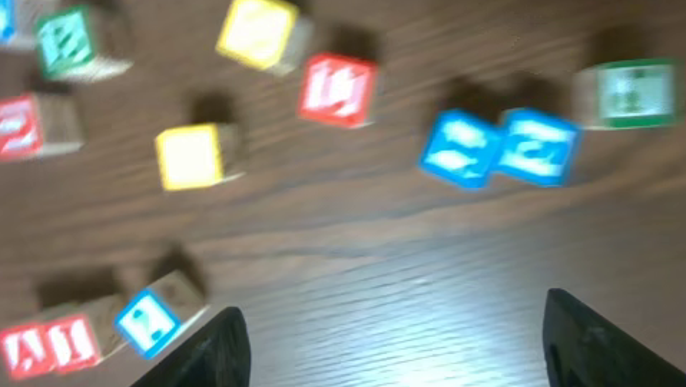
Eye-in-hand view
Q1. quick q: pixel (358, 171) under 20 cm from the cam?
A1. Nope

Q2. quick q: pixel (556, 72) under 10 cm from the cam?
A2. Nope

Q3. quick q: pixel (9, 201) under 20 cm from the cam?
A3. Nope

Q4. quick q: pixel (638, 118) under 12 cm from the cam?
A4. Nope

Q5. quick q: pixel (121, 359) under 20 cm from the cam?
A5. Nope

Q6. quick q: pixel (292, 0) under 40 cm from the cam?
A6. Yep

